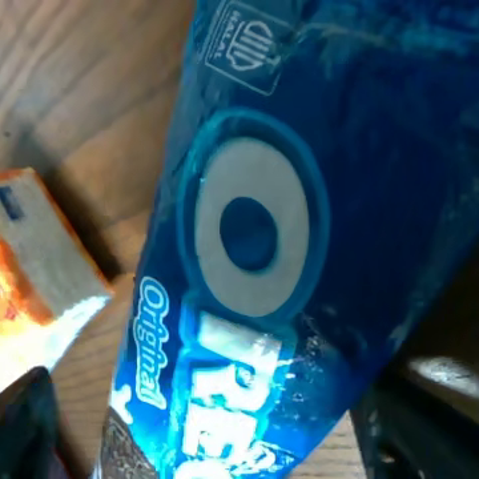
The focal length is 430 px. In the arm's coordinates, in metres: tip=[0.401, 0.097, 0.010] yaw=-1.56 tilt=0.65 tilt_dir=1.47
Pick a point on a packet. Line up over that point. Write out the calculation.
Packet: at (24, 290)
Where the gripper would land: (192, 396)
Offset right in the image ≈ -0.055 m
Offset up in the image ≈ 0.011 m
Image right, in the arm's axes = (cos(yaw), sin(yaw)) = (cos(-1.56), sin(-1.56)) = (0.011, -1.000)
Image up, in the arm's axes = (-sin(yaw), cos(yaw)) = (1.000, 0.011)
Move = offset right * image right + offset up * image up = -0.055 * (0.011, -1.000) + 0.011 * (1.000, 0.011) = (0.010, 0.055) m
Goal = tip + move = (0.401, 0.097) + (0.010, 0.055) = (0.411, 0.152) m
Length of the move = sqrt(0.010^2 + 0.055^2) = 0.056 m
Lined up to begin with (within 0.02 m)? 0.056 >= 0.02, so no
